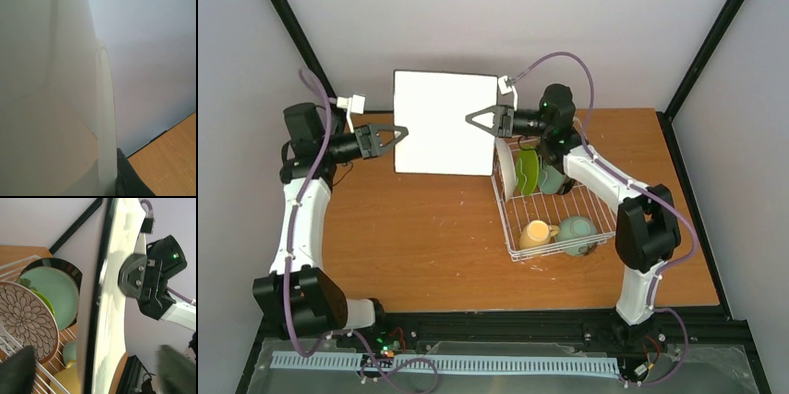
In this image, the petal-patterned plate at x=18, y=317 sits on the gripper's left.
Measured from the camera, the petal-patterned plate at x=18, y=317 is 40.6 centimeters away.
